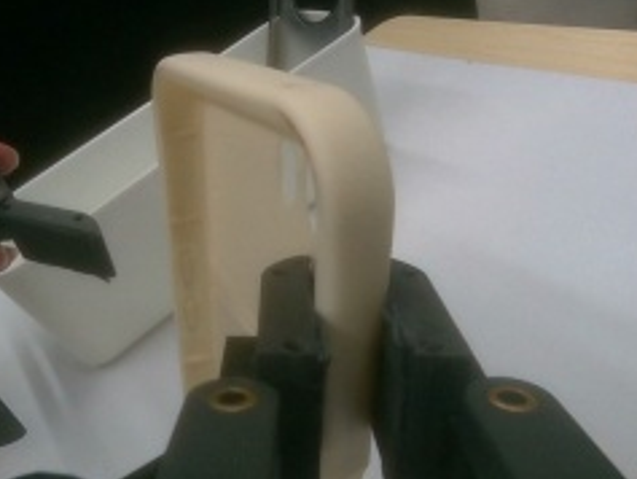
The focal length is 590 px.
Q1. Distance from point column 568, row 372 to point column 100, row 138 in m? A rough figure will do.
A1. 0.31

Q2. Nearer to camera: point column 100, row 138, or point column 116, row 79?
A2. point column 100, row 138

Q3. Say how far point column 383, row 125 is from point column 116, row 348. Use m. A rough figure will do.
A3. 0.26

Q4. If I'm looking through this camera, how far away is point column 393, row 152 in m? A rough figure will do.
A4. 0.43

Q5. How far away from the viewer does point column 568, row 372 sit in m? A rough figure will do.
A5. 0.26

